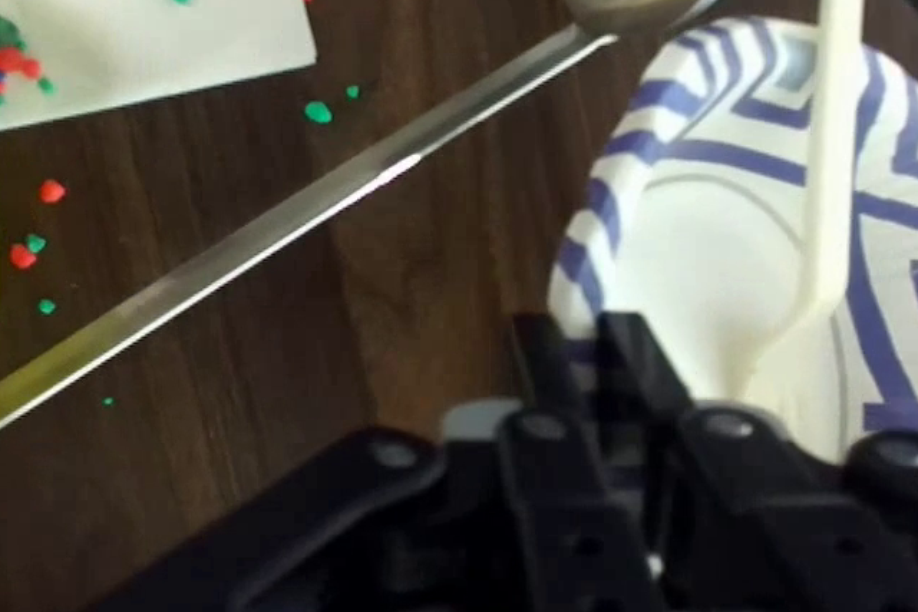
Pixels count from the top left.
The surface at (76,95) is 0 inches above the work surface.
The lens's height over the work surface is 12 inches.
